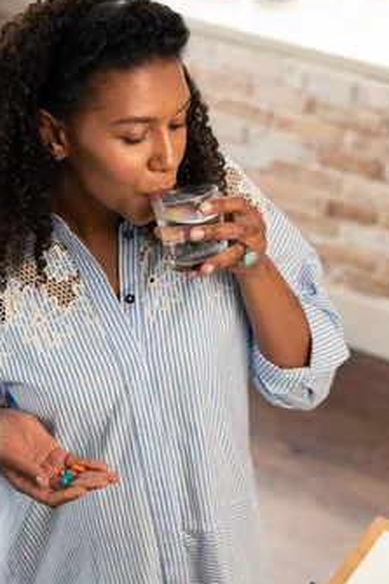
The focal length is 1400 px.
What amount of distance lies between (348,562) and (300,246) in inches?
19.7

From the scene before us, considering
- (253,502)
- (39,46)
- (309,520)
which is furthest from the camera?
(309,520)

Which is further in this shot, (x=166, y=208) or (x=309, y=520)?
(x=309, y=520)

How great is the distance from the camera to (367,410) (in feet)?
11.3

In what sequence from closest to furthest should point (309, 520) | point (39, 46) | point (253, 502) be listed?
point (39, 46), point (253, 502), point (309, 520)

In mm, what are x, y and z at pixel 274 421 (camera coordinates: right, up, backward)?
(197, -316, -3427)

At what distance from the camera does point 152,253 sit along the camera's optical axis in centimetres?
168

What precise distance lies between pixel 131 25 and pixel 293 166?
6.54ft

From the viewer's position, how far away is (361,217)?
11.4 ft

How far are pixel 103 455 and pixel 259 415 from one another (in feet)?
5.84

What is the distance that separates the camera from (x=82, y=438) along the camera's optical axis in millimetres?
1689

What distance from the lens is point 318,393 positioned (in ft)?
5.92

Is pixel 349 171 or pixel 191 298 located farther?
pixel 349 171

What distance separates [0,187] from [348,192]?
6.41 ft

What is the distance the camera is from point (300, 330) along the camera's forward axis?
173cm

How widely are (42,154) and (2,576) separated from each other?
1.99 feet

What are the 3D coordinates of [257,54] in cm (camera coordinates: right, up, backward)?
(15, 57, -341)

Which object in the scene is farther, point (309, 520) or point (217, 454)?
point (309, 520)

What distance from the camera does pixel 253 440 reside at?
3361mm

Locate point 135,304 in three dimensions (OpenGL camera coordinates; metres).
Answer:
(-0.07, -0.01, -1.66)

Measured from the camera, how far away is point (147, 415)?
168 centimetres

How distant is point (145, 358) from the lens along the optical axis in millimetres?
1664

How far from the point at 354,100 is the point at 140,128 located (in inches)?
74.0
